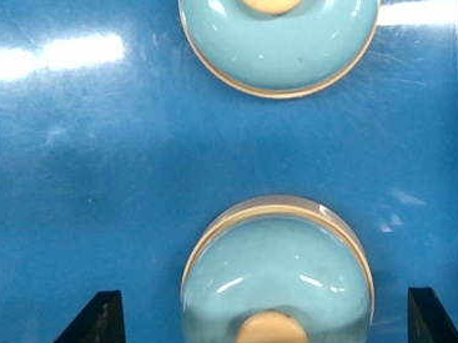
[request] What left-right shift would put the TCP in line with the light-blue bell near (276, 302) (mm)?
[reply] 5 right
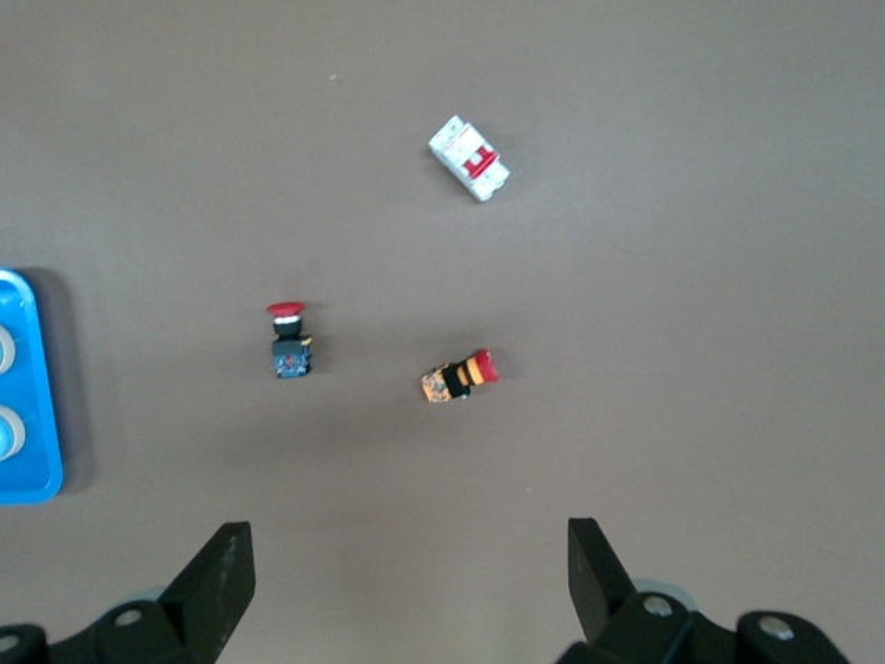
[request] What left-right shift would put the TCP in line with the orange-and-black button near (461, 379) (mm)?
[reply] 30 right
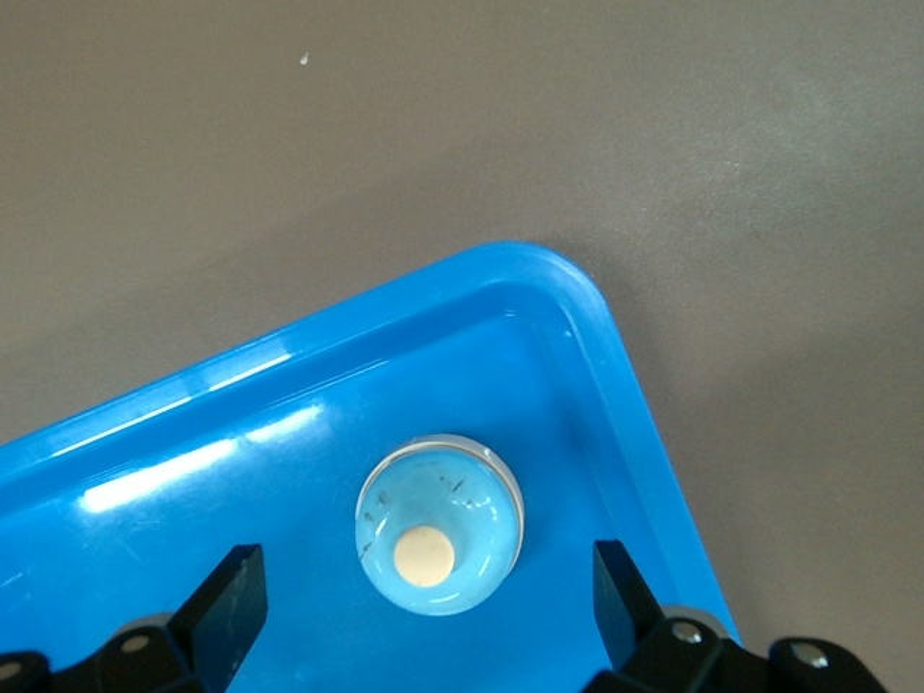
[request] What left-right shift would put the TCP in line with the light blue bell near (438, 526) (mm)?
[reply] 2 right
